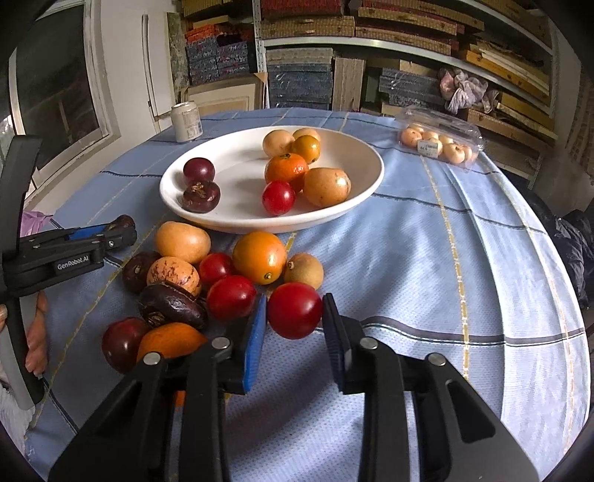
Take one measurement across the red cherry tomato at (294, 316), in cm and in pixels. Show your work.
Real span ≈ 3.1 cm
Edge pixels: (294, 282), (294, 339)
Span in the image = 339 − 282 = 57 px
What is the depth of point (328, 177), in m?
0.19
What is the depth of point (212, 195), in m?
0.20
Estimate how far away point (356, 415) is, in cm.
9.6
